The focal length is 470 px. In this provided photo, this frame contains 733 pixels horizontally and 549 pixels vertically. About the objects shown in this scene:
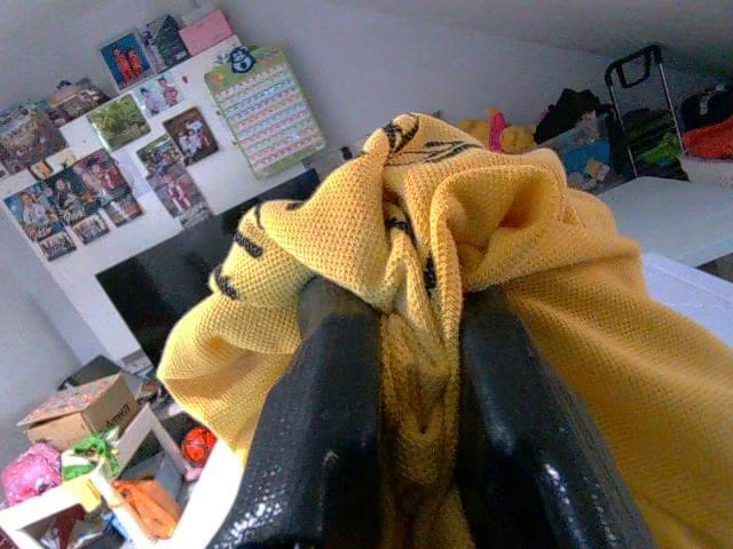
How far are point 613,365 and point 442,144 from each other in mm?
57

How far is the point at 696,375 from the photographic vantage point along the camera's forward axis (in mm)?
96

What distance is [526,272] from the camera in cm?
8.9

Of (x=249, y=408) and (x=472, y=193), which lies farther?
(x=249, y=408)

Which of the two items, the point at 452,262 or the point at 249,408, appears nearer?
the point at 452,262

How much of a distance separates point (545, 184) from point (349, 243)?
0.038 m

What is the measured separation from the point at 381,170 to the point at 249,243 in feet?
0.102

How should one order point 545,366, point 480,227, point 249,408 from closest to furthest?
point 545,366
point 480,227
point 249,408

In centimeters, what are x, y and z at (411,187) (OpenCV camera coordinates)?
(0.8, -1.4, 7.9)

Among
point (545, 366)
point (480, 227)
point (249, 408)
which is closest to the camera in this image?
point (545, 366)

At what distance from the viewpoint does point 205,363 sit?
0.381 feet

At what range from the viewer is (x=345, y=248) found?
7.7cm

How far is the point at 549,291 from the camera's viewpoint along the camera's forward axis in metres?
0.093

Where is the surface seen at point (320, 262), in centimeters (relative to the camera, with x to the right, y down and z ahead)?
(-0.8, -0.2, 7.9)

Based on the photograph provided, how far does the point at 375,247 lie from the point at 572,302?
0.046 m

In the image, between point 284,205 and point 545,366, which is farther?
point 284,205

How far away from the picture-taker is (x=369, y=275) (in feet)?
0.245

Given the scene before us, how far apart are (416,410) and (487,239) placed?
0.034m

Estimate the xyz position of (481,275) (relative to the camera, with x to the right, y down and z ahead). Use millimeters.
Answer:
(20, 1, 80)

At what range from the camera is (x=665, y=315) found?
3.93 inches

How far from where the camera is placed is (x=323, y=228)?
0.262 ft

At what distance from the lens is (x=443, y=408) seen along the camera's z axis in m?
0.068
